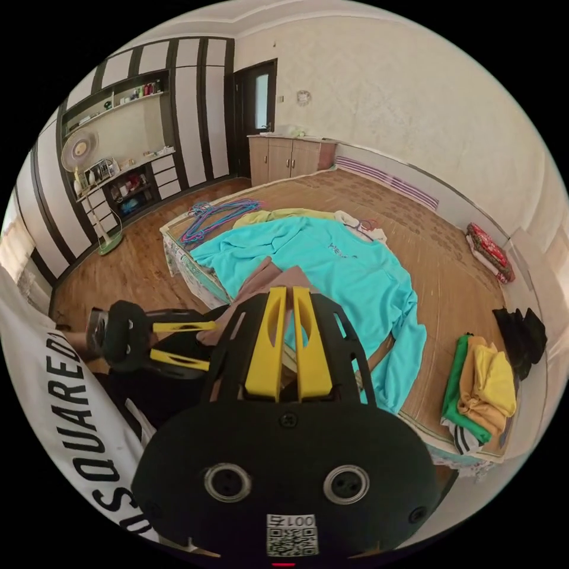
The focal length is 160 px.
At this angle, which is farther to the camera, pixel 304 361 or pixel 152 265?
pixel 152 265

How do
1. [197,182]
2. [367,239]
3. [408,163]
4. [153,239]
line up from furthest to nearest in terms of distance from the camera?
[197,182] > [153,239] > [408,163] > [367,239]

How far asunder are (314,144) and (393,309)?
6.027 feet

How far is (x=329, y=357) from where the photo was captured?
6.9cm

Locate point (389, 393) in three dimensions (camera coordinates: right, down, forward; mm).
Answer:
(242, 245, 299)

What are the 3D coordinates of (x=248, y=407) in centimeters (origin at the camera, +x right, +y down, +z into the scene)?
(-1.3, 4.0, 4.7)

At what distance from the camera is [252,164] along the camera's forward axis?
1972 mm

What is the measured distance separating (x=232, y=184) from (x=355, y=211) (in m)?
2.622

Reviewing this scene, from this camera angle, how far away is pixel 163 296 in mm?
1070

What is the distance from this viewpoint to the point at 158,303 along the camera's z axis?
40.56 inches

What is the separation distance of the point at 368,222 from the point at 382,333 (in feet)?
1.921

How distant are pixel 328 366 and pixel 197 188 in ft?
11.208

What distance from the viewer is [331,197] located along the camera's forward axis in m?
1.018

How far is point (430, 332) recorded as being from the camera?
438 mm

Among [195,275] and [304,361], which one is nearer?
[304,361]

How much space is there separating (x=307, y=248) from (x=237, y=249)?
0.247m

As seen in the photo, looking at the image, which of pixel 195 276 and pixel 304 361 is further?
pixel 195 276

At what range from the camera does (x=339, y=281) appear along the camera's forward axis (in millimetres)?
486

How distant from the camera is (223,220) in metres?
0.703

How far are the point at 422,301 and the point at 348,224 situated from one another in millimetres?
469

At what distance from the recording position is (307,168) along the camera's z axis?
5.201 feet

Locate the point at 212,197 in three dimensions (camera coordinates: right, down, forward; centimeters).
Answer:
(-116.1, -143.8, 219.7)

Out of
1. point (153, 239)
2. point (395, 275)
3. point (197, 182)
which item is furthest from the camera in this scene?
point (197, 182)
